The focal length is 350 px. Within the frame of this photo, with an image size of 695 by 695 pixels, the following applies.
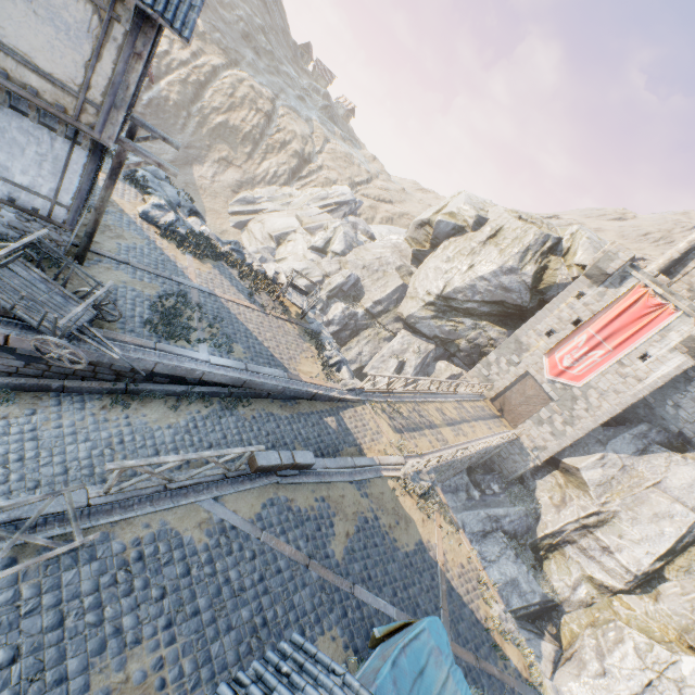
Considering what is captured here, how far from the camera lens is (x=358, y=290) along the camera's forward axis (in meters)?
38.0

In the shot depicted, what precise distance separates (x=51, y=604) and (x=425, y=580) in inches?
370

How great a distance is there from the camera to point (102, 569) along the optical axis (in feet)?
19.9

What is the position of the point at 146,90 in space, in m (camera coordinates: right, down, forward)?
(-24.02, -30.62, 41.44)

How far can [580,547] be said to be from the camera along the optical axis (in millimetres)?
22719

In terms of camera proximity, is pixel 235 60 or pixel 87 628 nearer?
pixel 87 628

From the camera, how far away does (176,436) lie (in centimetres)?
1035

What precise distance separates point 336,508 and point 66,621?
6.52 metres

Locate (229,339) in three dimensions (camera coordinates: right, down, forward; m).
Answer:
(-4.34, -0.30, 12.79)

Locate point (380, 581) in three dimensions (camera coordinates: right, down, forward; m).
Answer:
(0.92, 6.51, 9.67)

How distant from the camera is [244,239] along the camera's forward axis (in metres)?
41.8

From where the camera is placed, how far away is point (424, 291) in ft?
113

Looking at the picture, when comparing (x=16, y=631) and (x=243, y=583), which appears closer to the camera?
(x=16, y=631)

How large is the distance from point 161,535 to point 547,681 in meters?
12.5

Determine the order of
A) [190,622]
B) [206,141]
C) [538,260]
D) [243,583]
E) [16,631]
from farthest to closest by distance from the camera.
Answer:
[206,141] > [538,260] > [243,583] > [190,622] > [16,631]

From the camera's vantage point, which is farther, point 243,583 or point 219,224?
point 219,224

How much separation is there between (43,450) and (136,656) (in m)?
5.46

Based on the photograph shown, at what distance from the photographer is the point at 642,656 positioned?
1667 centimetres

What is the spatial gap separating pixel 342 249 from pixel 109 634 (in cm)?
3849

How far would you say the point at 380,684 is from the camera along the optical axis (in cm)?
457

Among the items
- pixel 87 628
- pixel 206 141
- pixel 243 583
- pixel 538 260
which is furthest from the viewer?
pixel 206 141

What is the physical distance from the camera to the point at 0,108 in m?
7.93

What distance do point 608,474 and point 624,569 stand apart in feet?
19.7
